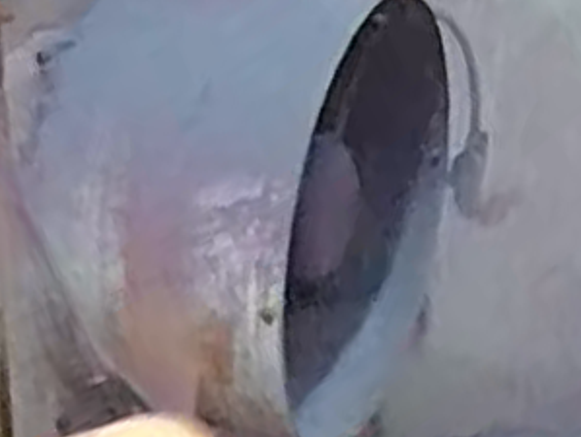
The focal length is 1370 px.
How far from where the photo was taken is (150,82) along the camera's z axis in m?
0.792

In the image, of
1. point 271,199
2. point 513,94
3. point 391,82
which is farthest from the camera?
point 513,94

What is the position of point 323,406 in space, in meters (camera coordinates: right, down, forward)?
(0.023, 0.131, 0.945)

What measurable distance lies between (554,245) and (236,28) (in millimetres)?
704

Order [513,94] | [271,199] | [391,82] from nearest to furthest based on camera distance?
1. [271,199]
2. [391,82]
3. [513,94]

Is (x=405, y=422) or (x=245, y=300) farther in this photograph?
(x=405, y=422)

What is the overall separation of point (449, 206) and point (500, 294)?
47.1cm

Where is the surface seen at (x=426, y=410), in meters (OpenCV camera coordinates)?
(0.152, 0.215, 1.519)

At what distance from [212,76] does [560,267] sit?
0.750 meters

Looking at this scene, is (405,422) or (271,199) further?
(405,422)

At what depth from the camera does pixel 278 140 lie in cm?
75.6

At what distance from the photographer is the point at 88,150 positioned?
0.788 m

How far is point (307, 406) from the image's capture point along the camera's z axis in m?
0.932

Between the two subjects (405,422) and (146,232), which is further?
(405,422)

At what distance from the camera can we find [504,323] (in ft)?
4.881

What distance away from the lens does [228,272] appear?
0.766 m

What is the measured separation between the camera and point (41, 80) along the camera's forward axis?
79.2cm

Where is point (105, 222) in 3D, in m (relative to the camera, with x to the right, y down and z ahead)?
(-0.105, 0.002, 0.786)

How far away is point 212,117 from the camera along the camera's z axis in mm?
780

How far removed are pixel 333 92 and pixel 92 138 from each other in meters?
0.142

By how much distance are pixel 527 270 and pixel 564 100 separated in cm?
19.0

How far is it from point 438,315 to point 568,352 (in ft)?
0.484

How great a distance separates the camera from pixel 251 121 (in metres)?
0.772
